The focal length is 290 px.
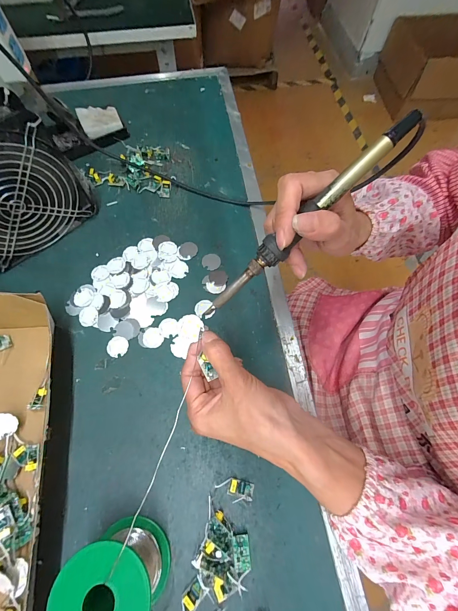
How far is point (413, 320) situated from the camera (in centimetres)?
29.8

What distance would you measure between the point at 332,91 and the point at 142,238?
6.584ft

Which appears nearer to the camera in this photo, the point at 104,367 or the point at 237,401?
the point at 237,401

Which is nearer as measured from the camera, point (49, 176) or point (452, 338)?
point (452, 338)

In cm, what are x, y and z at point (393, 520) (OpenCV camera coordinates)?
(11.7, 15.3, 20.3)

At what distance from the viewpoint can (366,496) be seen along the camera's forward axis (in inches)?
8.17

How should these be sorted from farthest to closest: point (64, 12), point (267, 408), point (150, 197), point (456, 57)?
1. point (456, 57)
2. point (64, 12)
3. point (150, 197)
4. point (267, 408)

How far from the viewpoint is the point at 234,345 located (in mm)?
336

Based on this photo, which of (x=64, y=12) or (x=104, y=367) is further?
(x=64, y=12)

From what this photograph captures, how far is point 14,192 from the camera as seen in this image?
1.018ft

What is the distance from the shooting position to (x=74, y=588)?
0.197 m

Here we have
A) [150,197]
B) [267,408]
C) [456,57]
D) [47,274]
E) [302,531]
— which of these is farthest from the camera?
[456,57]

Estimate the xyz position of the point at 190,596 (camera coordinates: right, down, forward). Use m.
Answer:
(-0.033, 0.248, 0.243)

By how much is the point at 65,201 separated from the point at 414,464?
1.732ft

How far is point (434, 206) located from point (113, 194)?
1.373ft

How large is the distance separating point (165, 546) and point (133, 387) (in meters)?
0.149

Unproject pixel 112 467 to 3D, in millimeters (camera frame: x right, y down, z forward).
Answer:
(-118, 165, 289)

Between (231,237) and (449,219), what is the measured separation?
263mm

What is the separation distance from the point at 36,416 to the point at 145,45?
76.7 cm

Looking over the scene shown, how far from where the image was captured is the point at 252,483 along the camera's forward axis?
28.2 centimetres

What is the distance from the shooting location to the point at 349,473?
21.5 cm

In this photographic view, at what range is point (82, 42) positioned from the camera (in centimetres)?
57.9

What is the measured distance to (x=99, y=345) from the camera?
1.102ft
